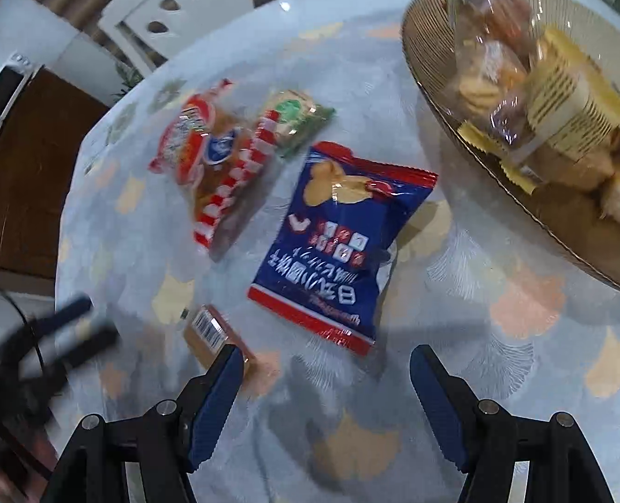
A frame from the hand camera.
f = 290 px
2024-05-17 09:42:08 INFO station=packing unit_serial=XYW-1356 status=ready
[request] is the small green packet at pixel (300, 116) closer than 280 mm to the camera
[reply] Yes
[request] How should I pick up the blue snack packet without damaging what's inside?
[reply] Grip it gently by its sealed edge so the contents don't get crushed.
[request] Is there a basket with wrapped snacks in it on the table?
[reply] Yes, there is.
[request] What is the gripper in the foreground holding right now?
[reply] It isn't holding anything; its fingers are open and empty.
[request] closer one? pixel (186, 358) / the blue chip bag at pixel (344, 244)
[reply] The blue chip bag at pixel (344, 244)
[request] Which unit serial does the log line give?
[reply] XYW-1356
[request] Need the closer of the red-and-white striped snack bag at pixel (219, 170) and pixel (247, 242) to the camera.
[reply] The red-and-white striped snack bag at pixel (219, 170)
